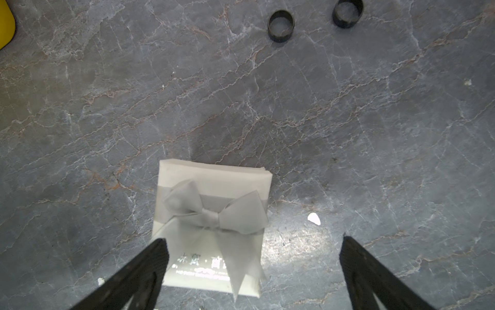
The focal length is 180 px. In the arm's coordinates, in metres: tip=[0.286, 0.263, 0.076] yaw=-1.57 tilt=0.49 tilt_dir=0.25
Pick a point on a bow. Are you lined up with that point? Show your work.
Bow: at (241, 218)
Going straight down, the gripper lands at: (254, 236)
Offset right in the image ≈ -0.007 m
Offset up in the image ≈ 0.012 m
Image right, in the arm's axes = (cos(yaw), sin(yaw)) = (cos(-1.57), sin(-1.57)) = (0.001, -1.000)
Image up, in the arm's axes = (-sin(yaw), cos(yaw)) = (1.000, 0.001)
Move = offset right × image right + offset up × image up = -0.007 × (0.001, -1.000) + 0.012 × (1.000, 0.001) = (0.012, 0.007) m
New position = tip + move = (0.286, 0.263) + (0.012, 0.007) = (0.298, 0.270) m
Length of the move = √(0.012² + 0.007²) = 0.014 m
Lined up (within 0.02 m)? 0.014 < 0.02, so yes
